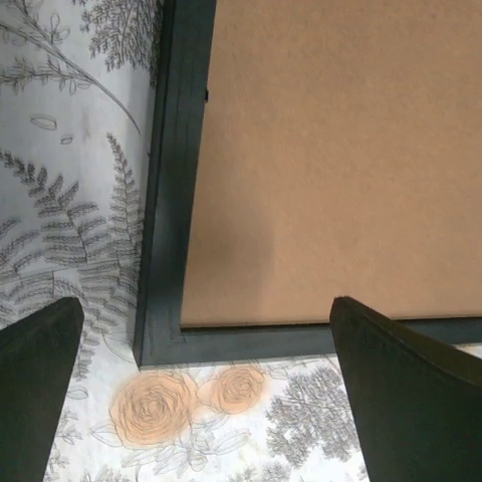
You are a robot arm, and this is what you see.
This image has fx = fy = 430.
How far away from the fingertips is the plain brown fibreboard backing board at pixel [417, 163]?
Looks like 12.7 centimetres.

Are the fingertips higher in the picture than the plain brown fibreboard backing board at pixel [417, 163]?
No.

